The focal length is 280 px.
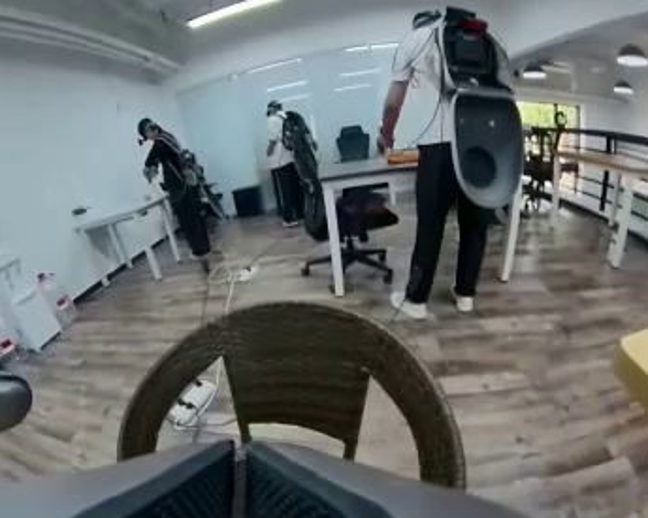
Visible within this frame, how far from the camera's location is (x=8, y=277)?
128.9cm

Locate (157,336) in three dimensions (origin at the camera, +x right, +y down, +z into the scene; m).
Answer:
(-1.097, 0.505, 1.615)

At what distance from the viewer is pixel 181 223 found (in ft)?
9.104

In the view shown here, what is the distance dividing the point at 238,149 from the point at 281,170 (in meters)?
1.562

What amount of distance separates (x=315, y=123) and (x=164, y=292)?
3.823 meters

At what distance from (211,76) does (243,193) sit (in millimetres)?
2165

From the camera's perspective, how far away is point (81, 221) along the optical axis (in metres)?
2.380

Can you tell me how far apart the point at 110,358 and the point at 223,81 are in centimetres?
480.3

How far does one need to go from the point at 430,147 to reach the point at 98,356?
227.3 cm

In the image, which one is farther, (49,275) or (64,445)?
(49,275)

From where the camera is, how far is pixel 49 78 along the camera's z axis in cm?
196.2

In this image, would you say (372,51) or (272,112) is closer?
(272,112)

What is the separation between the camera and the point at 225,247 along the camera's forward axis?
10.678 feet

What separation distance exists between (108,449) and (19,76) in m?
3.505

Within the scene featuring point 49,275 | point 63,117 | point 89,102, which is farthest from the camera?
point 89,102

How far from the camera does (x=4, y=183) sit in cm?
148.2

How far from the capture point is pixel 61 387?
44.03 inches

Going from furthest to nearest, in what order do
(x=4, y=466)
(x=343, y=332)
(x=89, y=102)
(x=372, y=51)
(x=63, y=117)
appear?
(x=372, y=51), (x=89, y=102), (x=63, y=117), (x=4, y=466), (x=343, y=332)

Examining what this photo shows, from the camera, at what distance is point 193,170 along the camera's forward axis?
2637 millimetres

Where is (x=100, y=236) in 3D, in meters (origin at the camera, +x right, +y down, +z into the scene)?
(-2.550, -0.352, 2.654)

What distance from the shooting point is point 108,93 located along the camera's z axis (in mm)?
2916

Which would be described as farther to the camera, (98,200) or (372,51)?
(372,51)

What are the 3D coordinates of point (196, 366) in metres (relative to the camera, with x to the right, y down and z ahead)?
(-0.244, 0.211, 0.490)
